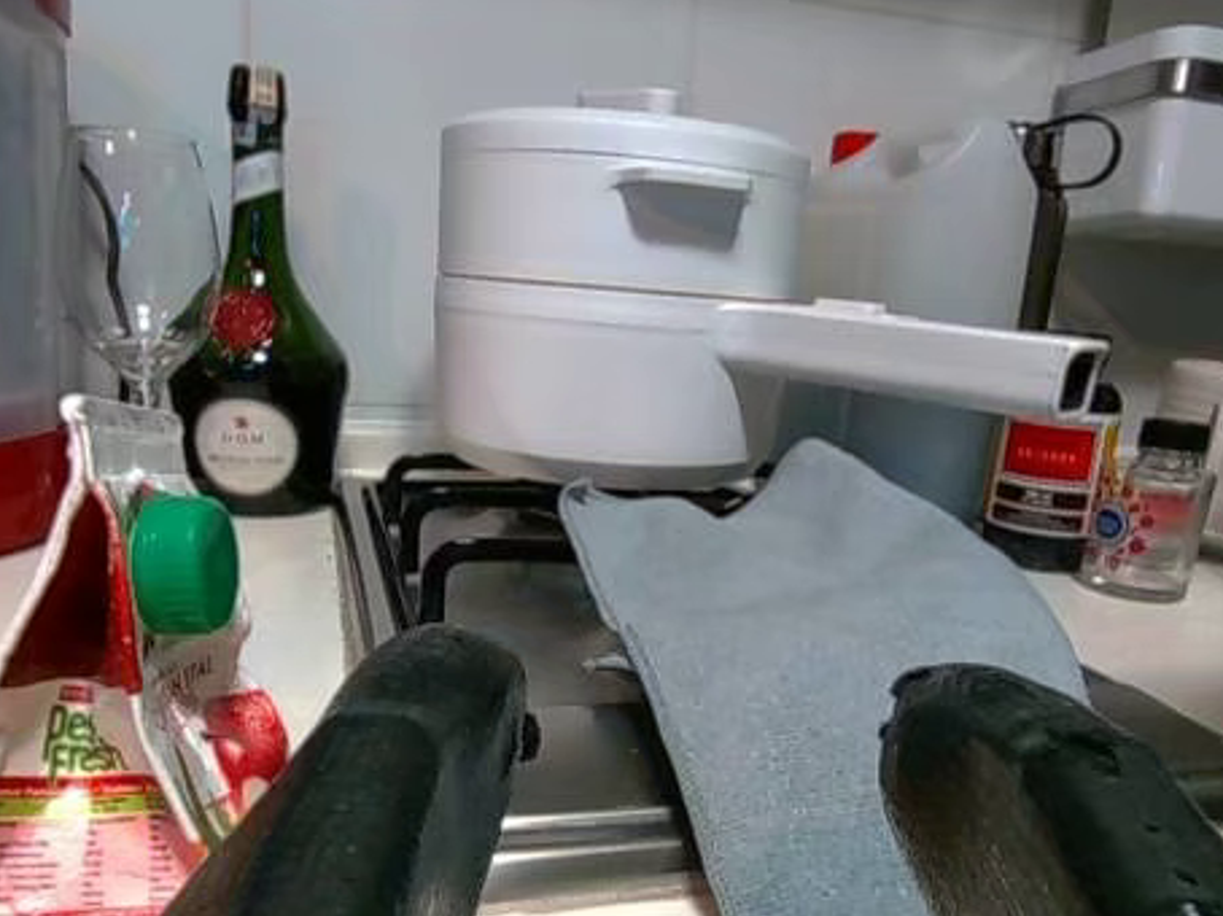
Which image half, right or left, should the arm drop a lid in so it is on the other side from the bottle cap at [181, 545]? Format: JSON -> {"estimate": "right"}
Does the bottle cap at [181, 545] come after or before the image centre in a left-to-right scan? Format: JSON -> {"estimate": "before"}
